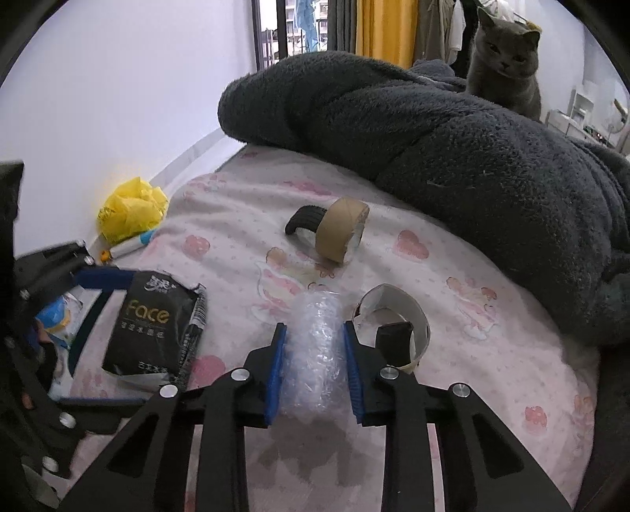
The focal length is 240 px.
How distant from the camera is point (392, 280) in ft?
0.527

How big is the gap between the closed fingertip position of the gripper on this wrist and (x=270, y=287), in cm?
4.3

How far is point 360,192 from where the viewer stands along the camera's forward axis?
0.765ft

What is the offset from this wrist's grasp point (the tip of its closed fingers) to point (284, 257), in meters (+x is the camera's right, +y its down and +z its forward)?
(-0.021, -0.042, 0.038)

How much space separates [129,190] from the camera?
78.7cm

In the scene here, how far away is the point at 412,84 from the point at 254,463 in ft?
1.123

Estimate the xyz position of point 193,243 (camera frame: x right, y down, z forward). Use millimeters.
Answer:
(-95, -18, 176)

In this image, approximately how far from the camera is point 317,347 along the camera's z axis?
0.090 meters

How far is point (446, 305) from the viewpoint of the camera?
0.477 ft

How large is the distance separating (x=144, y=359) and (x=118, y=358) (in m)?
0.018

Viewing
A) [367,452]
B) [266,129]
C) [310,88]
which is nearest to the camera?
[367,452]

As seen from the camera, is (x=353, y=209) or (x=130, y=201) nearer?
(x=353, y=209)

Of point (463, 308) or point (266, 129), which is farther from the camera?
point (266, 129)

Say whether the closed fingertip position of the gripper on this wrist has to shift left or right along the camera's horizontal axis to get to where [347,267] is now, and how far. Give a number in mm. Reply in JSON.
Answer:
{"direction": "right", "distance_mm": 22}

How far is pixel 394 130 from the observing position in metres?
0.193

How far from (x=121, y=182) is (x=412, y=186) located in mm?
1225

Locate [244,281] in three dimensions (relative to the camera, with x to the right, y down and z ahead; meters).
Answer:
(-0.045, 0.010, 0.153)

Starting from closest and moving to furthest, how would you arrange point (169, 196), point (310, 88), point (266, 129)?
point (310, 88) < point (266, 129) < point (169, 196)

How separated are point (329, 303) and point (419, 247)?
0.109 meters

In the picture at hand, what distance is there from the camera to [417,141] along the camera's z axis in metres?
0.185

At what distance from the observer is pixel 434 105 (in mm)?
167

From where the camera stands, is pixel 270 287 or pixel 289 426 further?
pixel 270 287

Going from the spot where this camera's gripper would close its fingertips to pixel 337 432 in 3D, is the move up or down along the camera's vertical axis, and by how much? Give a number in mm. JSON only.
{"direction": "down", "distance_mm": 43}

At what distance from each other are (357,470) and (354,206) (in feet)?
0.476

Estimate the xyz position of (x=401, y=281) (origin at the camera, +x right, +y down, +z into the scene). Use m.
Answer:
(0.061, 0.011, 0.160)

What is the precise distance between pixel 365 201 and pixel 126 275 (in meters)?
0.203

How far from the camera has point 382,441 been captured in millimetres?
90
